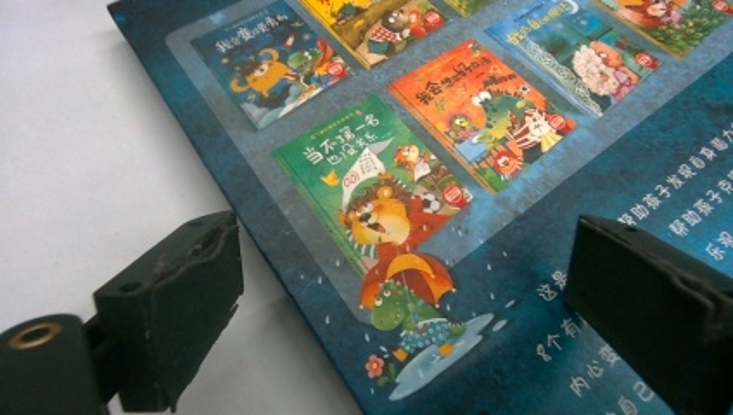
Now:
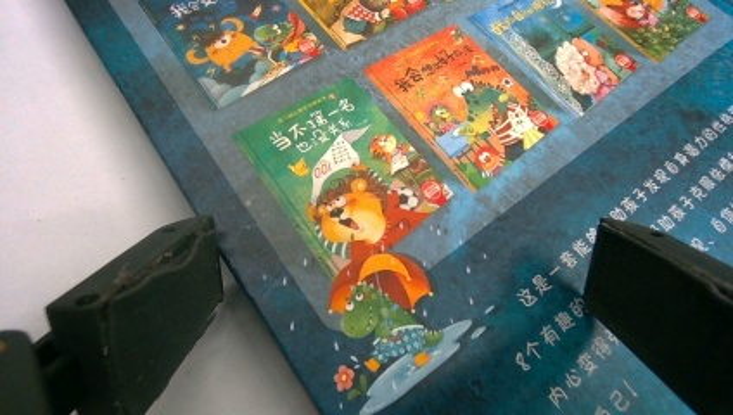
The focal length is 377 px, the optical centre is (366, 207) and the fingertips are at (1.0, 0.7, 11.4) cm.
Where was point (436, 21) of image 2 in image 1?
[454, 36]
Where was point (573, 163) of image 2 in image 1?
[591, 163]
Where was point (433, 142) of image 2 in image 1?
[453, 150]
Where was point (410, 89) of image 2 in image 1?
[431, 101]
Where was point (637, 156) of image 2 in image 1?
[659, 153]
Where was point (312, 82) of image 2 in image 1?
[340, 100]
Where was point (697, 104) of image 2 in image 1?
[725, 97]
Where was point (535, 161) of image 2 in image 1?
[553, 163]
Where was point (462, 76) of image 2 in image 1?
[480, 86]
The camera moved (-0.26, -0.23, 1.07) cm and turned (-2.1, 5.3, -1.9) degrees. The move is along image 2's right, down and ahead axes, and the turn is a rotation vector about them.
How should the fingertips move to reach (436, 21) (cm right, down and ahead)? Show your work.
Match in image 1: (454, 36)
Lens distortion: small
Corrected for the turn = (454, 36) rotated by (2.1, -5.3, 1.9) degrees = (425, 25)
Shift in x = 425 - 436 = -11 px
Pixels from centre = 425 - 366 = 59 px
Depth = (focal length * move right - pixels from centre * move ahead) / shift = (377 * (-0.26) - 59 * 1.07) / (-11) = (-98.02 - 63.13) / (-11) = -161.15 / (-11) = 14.7 cm
Right of the camera = (x - centre x) * depth / focal length = (436 - 366) * 14.7 / 377 = 2.7 cm
Down from the camera = (y - centre y) * depth / focal length = (21 - 207) * 14.7 / 377 = -7.3 cm
Offset = (right, down, depth) - fingertips = (2.7, -7.3, 14.7) - (1.0, 0.7, 11.4) = (1.7, -8.0, 3.3) cm
If I closed now, would that point be between the fingertips? no
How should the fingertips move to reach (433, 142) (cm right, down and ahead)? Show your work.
Match in image 1: (453, 150)
Lens distortion: small
Corrected for the turn = (453, 150) rotated by (2.1, -5.3, 1.9) degrees = (419, 139)
Shift in x = 419 - 433 = -14 px
Pixels from centre = 419 - 366 = 53 px
Depth = (focal length * move right - pixels from centre * move ahead) / shift = (377 * (-0.26) - 53 * 1.07) / (-14) = (-98.02 - 56.71) / (-14) = -154.73 / (-14) = 11.1 cm
Right of the camera = (x - centre x) * depth / focal length = (433 - 366) * 11.1 / 377 = 2.0 cm
Down from the camera = (y - centre y) * depth / focal length = (142 - 207) * 11.1 / 377 = -1.9 cm
Offset = (right, down, depth) - fingertips = (2.0, -1.9, 11.1) - (1.0, 0.7, 11.4) = (1.0, -2.6, -0.3) cm
If I closed now, would that point be between the fingertips? no
